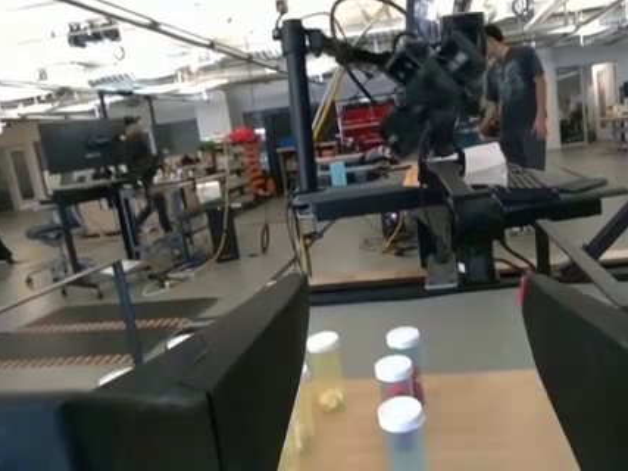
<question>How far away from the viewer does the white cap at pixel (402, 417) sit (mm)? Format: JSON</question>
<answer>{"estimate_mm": 256}</answer>
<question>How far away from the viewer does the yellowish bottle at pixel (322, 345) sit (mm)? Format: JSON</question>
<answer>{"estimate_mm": 370}</answer>
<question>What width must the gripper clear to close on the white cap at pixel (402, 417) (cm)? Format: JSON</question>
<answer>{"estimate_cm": 2.5}</answer>
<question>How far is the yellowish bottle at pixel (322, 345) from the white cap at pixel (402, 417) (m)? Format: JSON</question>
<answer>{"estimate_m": 0.127}</answer>
